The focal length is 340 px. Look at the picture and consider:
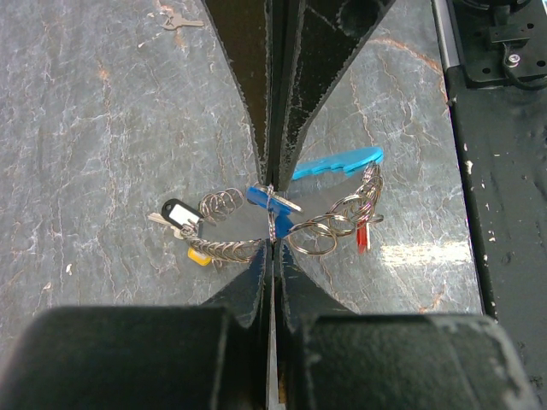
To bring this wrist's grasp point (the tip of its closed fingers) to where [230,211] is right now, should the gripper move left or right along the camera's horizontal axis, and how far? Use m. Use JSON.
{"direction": "left", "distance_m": 0.041}

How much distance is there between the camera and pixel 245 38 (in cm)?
7.7

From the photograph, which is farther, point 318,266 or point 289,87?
point 318,266

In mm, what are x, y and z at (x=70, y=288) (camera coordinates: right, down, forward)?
(-193, 76, 308)

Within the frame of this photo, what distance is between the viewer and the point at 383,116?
295mm

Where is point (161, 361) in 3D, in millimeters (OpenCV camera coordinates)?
(-11, 14, 30)

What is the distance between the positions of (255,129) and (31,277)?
0.330 metres

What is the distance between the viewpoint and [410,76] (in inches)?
11.92

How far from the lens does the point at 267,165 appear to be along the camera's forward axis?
4.79 inches

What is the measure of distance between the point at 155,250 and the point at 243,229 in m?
0.083

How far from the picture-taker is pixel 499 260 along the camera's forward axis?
0.777 feet

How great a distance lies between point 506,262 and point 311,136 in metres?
0.181

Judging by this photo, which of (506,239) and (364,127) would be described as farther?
(364,127)

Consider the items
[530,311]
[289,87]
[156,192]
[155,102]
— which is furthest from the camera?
[155,102]

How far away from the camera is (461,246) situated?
0.246m

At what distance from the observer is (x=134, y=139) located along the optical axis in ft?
1.147

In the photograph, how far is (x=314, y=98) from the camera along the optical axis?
88mm

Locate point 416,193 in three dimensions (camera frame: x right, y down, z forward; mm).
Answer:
(110, -10, 266)

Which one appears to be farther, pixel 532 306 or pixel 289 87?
pixel 532 306

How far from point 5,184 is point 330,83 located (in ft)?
1.405

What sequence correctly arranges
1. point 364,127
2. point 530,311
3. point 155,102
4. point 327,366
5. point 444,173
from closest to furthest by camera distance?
point 327,366
point 530,311
point 444,173
point 364,127
point 155,102

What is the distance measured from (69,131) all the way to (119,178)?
100mm

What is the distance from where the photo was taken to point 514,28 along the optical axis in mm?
278

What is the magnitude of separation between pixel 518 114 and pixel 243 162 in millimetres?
233

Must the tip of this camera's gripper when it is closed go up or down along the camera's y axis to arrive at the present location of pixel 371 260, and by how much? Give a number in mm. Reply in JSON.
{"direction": "down", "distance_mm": 23}

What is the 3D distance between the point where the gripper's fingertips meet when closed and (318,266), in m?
0.123

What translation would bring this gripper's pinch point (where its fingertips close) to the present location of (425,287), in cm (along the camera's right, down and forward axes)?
(10.8, 4.0, 9.3)
